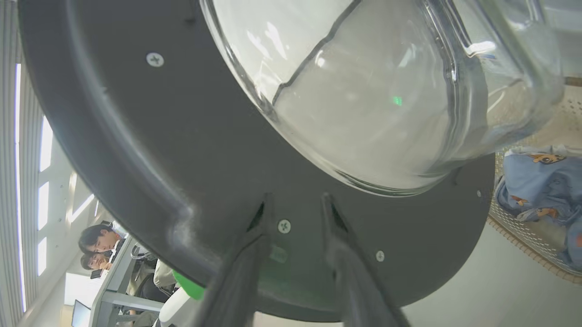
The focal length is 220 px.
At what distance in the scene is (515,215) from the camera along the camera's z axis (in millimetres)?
320

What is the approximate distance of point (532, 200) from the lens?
12.09 inches

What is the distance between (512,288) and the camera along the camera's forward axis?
354mm
